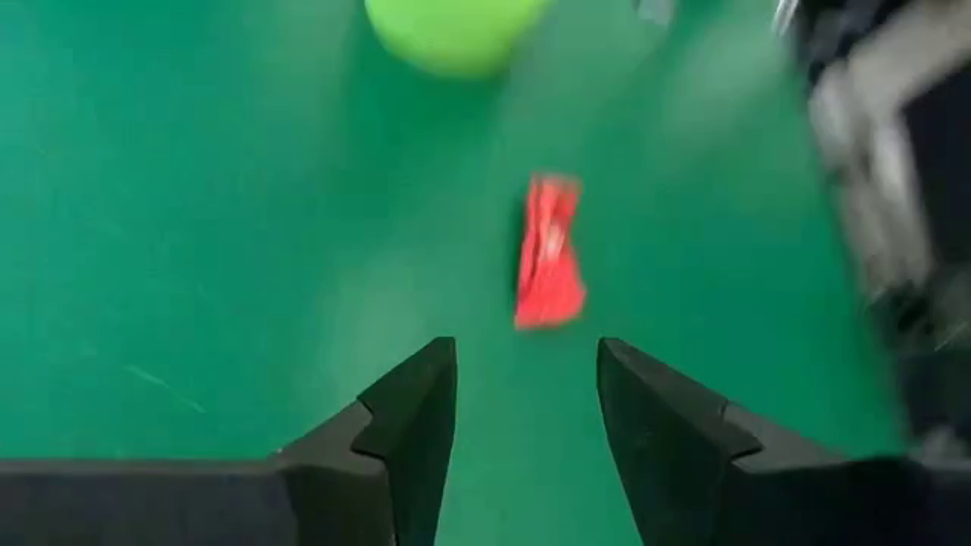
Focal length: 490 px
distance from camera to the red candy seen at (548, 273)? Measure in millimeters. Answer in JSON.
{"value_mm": 276}
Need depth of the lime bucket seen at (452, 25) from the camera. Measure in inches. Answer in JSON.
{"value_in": 11.0}
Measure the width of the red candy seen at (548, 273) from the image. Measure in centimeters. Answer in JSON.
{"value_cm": 3.2}
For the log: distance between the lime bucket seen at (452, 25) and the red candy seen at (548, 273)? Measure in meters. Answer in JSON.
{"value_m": 0.152}
